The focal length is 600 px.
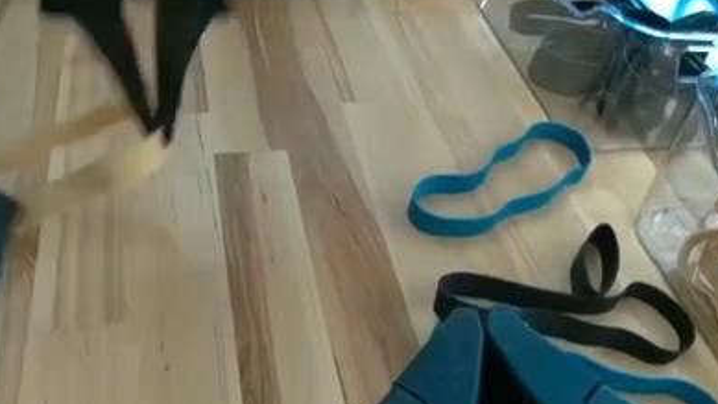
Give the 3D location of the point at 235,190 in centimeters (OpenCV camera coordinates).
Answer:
(-7.0, -0.6, 35.8)

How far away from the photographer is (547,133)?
0.43m

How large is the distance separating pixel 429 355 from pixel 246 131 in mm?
330

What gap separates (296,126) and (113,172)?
0.13 m

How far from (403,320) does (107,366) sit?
5.42 inches

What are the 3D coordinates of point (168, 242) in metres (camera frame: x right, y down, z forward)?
(-0.098, 0.022, 0.325)

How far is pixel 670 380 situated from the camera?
0.940 feet

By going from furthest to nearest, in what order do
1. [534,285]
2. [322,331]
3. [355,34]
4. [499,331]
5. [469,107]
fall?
[355,34] > [469,107] > [534,285] > [322,331] > [499,331]

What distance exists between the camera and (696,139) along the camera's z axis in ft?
1.07

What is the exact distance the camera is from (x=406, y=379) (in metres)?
0.07

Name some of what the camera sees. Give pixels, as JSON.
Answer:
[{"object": "black band", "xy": [569, 308]}, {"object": "blue band", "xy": [497, 181]}]

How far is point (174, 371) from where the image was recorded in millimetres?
276

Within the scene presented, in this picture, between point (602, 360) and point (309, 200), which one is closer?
point (602, 360)

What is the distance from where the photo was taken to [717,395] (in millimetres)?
293

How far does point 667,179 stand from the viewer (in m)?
0.38

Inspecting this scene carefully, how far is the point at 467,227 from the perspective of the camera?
35.0 centimetres

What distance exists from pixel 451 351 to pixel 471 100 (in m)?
0.39

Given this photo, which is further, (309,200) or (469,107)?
(469,107)
